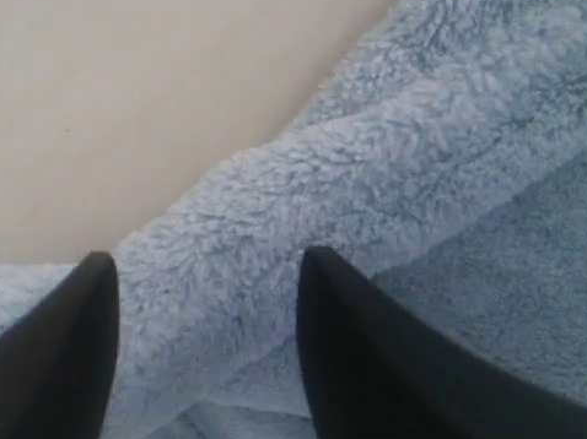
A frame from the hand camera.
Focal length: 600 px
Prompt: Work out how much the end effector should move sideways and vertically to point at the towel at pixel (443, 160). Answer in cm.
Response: right: 5; up: 2

